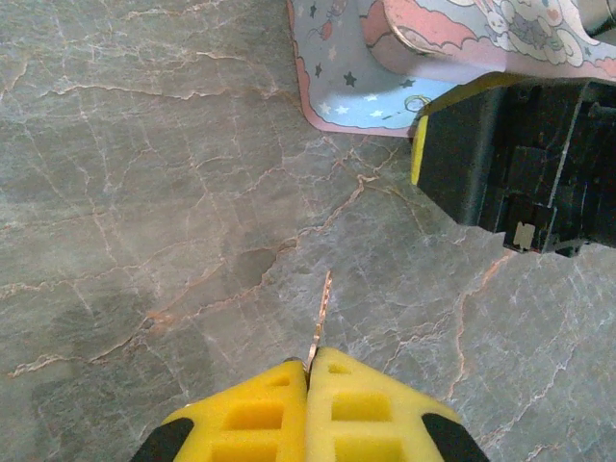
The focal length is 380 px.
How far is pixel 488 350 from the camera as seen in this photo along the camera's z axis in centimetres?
22.5

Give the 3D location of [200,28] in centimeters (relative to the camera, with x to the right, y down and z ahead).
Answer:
(-5.0, -10.0, 18.4)

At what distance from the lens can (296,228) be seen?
18.5 centimetres

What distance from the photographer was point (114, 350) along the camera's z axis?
0.142 metres

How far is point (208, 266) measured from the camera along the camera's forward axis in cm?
16.3

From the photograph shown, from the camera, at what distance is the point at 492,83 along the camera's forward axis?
15.7cm

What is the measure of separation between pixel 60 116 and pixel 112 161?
0.083ft

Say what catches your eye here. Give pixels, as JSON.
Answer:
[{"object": "key", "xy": [320, 313]}]

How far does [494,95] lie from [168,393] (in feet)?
0.567

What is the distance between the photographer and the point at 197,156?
171 mm

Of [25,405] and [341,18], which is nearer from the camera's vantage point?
[25,405]

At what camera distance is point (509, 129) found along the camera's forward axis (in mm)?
151

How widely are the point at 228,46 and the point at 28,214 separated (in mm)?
119

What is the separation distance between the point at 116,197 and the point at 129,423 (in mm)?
86

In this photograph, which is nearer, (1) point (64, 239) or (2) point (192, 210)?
(1) point (64, 239)

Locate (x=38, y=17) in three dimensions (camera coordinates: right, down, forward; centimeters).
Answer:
(-10.8, -8.7, 15.3)

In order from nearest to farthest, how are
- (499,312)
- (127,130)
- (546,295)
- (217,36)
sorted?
(127,130)
(217,36)
(499,312)
(546,295)

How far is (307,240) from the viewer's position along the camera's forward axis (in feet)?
0.612
